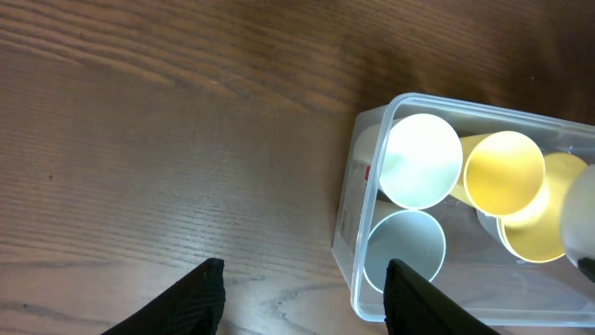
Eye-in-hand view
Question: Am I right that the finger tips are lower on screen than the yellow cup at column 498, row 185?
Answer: yes

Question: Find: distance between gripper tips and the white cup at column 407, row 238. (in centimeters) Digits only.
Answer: 22.9

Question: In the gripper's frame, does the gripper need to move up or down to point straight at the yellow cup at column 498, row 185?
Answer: down

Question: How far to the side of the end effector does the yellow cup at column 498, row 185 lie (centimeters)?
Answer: right: 18.8

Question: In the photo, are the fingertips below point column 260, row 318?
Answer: no

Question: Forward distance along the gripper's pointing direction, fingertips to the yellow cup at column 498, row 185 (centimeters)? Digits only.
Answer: 17.7

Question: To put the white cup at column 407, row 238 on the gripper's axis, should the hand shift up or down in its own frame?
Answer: down

